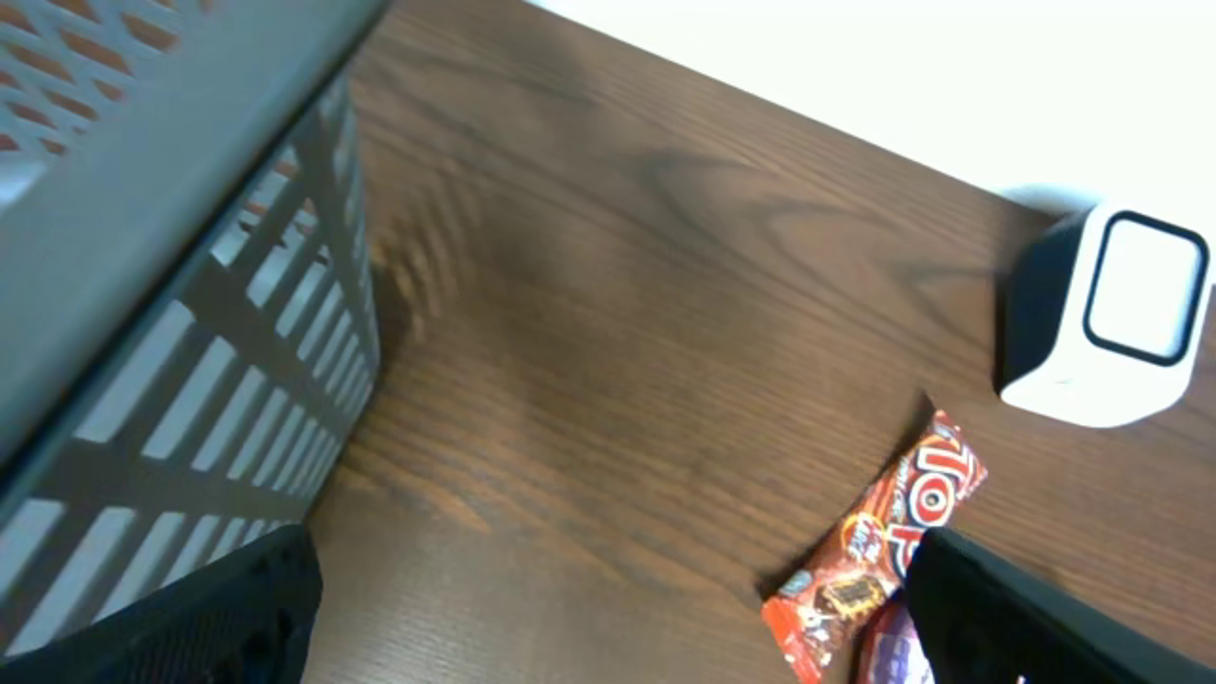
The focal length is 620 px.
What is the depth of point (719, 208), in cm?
41.8
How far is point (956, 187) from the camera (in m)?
0.46
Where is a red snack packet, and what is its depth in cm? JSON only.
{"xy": [838, 589], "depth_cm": 32.5}
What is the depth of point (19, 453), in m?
0.06
